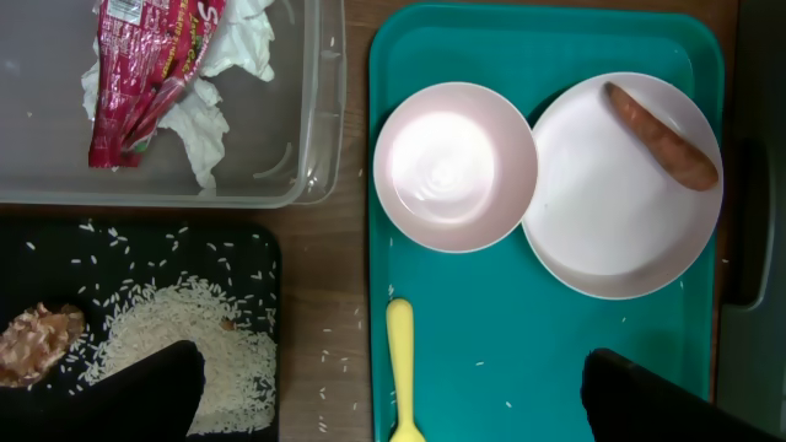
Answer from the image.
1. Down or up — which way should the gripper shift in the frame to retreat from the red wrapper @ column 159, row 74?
down
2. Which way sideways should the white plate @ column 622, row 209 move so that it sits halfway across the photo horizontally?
left
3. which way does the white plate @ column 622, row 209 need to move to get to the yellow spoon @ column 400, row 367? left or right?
left
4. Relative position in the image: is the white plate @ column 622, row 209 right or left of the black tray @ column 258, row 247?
right
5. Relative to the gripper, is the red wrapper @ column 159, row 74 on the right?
no
